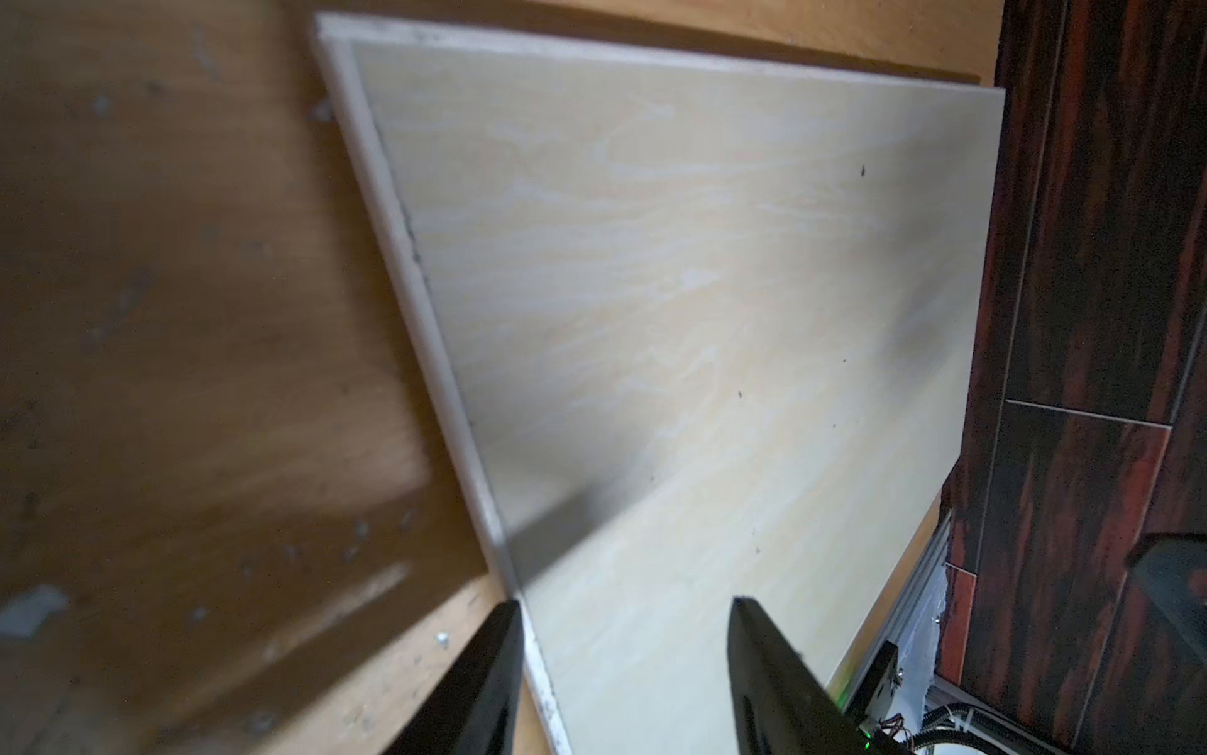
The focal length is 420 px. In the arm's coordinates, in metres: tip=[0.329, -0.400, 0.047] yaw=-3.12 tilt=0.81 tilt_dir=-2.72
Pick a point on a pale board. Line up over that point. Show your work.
Pale board: at (685, 242)
Spot straight below the gripper: (557, 574)
Offset right in the image ≈ 0.039 m
Offset up in the image ≈ 0.080 m
Image right, in the arm's axes = (cos(yaw), sin(yaw)) = (cos(-3.12), sin(-3.12)) = (-1.000, -0.022)
Image up, in the arm's axes = (-sin(yaw), cos(yaw)) = (0.022, -1.000)
Move = offset right · image right + offset up · image up = 0.039 · (-1.000, -0.022) + 0.080 · (0.022, -1.000) = (-0.037, -0.081) m
Target = tip + move = (0.329, -0.400) + (-0.037, -0.081) = (0.292, -0.481) m
Length of the move = √((-0.037)² + (-0.081)²) = 0.089 m
Lined up already (within 0.02 m)? 0.089 ≥ 0.02, so no
